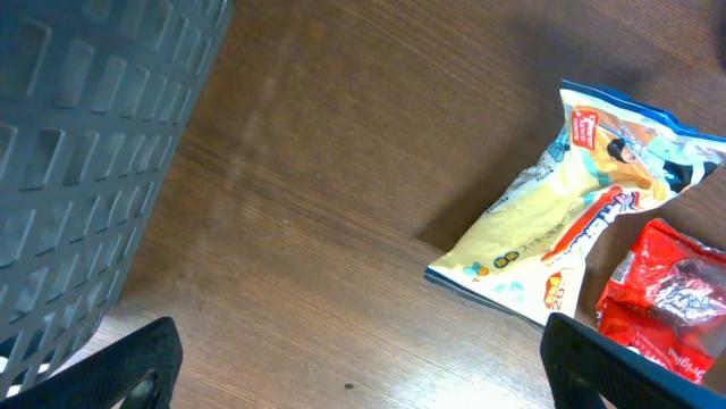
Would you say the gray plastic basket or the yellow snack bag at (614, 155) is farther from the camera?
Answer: The yellow snack bag
